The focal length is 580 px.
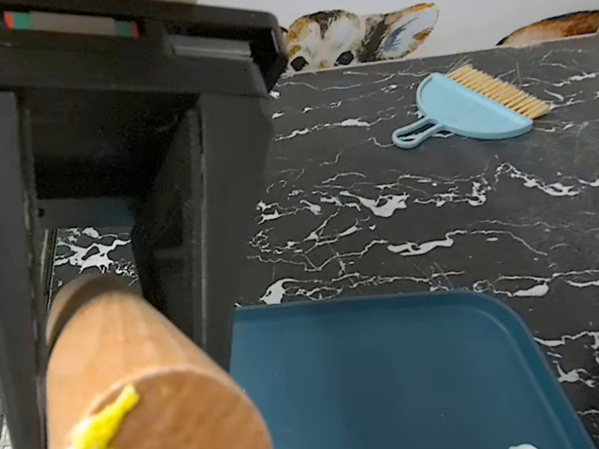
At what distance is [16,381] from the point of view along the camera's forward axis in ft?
0.374

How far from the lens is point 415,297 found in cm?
43.8

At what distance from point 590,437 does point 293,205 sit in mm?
267

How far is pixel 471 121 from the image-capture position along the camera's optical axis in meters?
0.616

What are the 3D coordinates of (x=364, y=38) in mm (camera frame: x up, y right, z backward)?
(225, 75, -772)

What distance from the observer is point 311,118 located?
631mm

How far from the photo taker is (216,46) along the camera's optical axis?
0.505 ft

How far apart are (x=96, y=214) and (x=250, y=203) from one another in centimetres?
5.3

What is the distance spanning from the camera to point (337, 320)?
1.407 ft

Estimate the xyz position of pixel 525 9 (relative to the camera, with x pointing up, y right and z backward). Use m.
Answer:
(0.258, 0.281, -0.806)

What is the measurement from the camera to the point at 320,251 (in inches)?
19.05

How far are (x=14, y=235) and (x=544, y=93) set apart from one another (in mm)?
652

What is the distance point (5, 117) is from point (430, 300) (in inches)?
14.43

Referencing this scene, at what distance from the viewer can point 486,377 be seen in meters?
0.402

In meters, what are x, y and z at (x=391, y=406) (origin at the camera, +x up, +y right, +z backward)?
(-0.109, 0.055, -0.380)

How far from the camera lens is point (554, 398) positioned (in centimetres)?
38.7
